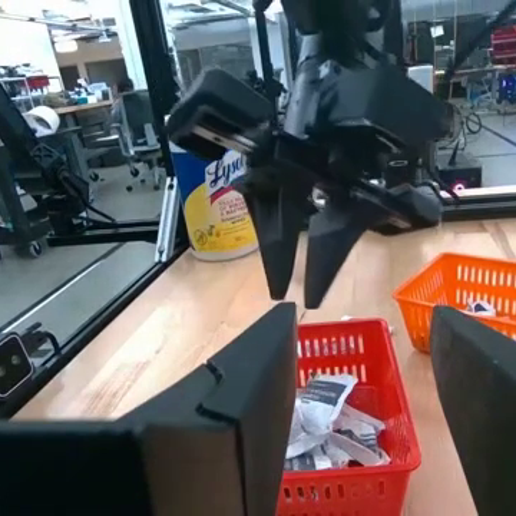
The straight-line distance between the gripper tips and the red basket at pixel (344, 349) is 10.7 inches.
